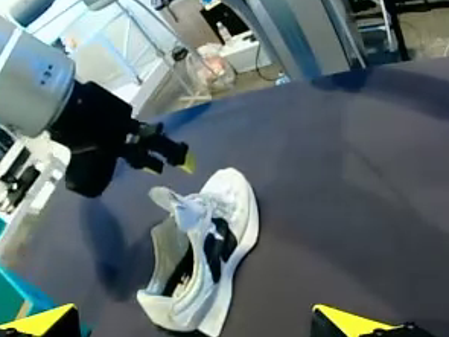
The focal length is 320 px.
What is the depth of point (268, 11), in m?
0.84
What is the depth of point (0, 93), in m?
0.24
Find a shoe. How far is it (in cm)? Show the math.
Position in the image: (207, 234)
Opposite edges: (154, 245), (244, 256)
Apparent span = √((244 - 154)² + (256 - 245)²) = 91 px
Physical span ≈ 13.5 cm
Depth = focal length · physical span / apparent span = 320 · 13.5 / 91 = 47.5 cm
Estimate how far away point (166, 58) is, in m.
3.30
